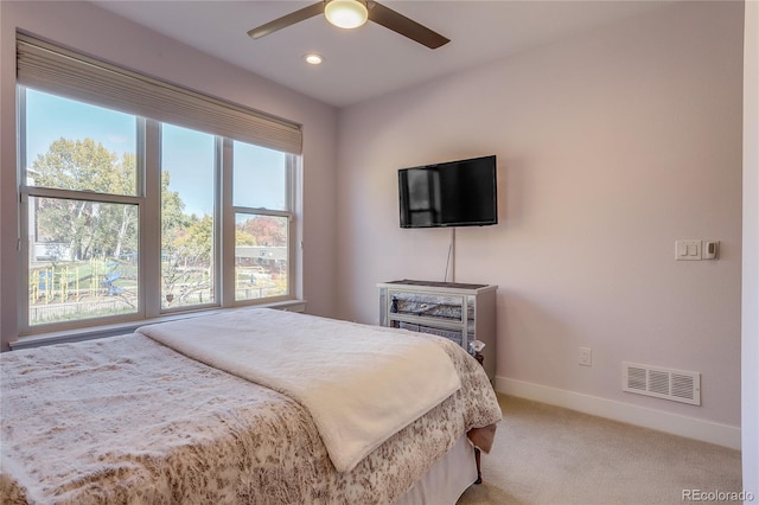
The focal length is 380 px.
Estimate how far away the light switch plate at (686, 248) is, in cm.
231.8
